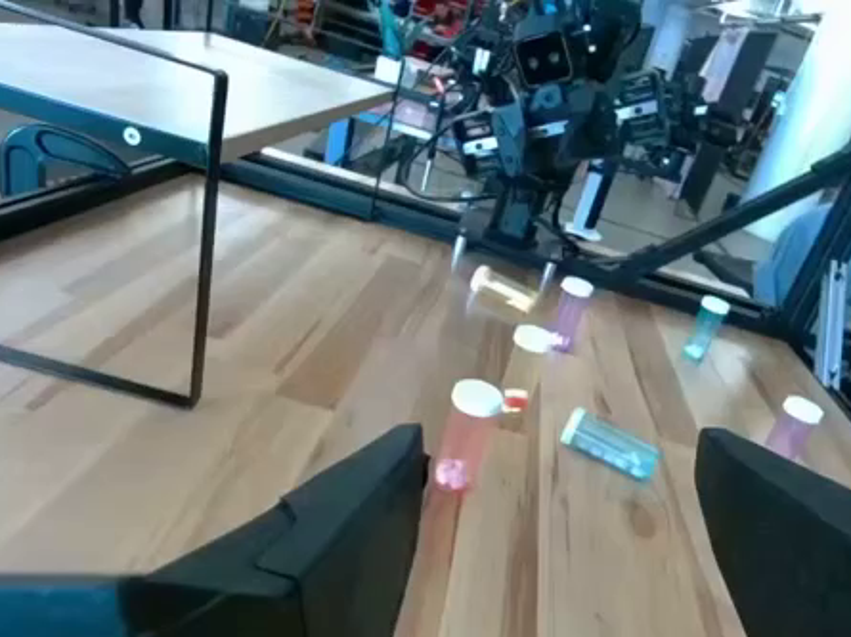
Operator: If I poke the pale round cap near 578,287 on its left side, will it slide toward the centre of the photo?
Robot: no
Operator: Pushing the pale round cap near 578,287 leftward: does that bring it nearer the image centre?
Robot: yes
Operator: If the camera focused exactly on the pale round cap near 578,287, would the white cap near 477,395 be blurred because it lies in front of the focus or behind the focus?
Robot: in front of the focus
